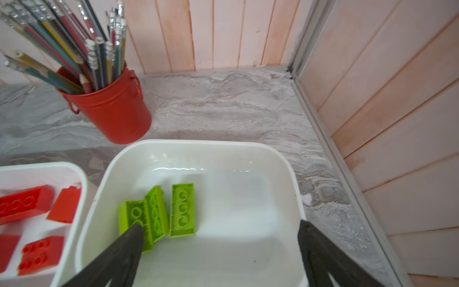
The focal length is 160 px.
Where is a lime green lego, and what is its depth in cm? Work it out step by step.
Pixel: (182, 204)
Edge pixels: (170, 210), (194, 210)
Span in the image = 194 - 170 = 24 px
Real span ~ 3.2 cm
Depth = focal length * real span / span in the image = 160 * 3.2 / 24 = 21.3 cm
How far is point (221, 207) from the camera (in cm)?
24.6
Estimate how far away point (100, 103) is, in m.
0.222
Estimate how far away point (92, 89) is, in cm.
21.7
